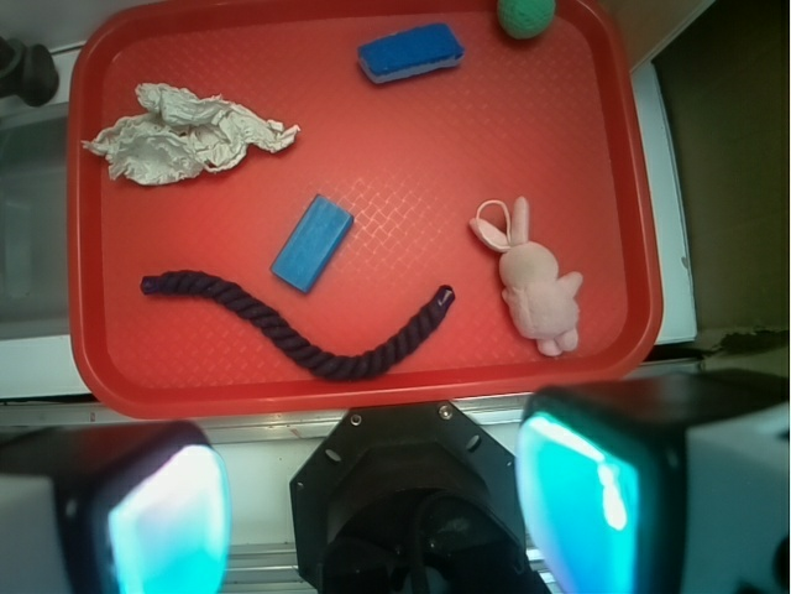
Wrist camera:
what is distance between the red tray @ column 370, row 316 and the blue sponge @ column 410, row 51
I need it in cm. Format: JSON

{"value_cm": 18.7}

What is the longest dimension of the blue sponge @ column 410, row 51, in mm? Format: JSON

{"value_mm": 73}

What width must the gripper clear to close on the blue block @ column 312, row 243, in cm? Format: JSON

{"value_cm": 2.9}

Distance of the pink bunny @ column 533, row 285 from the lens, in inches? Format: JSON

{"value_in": 10.3}

